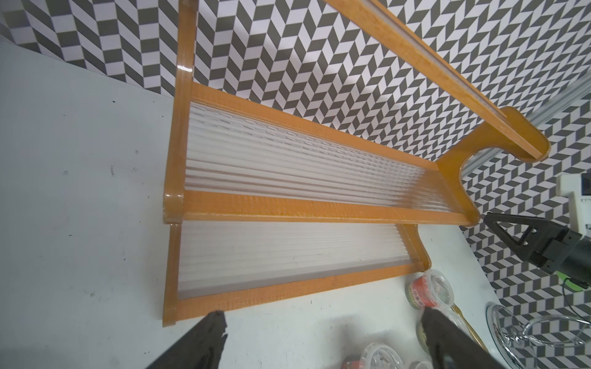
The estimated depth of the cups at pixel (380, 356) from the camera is 27.4 centimetres.
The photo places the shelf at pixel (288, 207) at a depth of 19.7 centimetres.
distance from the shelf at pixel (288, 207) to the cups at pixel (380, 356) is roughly 23.2 centimetres
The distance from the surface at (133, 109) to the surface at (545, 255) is 68.8 centimetres.
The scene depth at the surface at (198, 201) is 14.9 centimetres.
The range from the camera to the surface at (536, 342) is 53.7 centimetres.
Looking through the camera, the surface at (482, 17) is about 39.8 centimetres away.
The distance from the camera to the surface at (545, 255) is 30.1 centimetres.
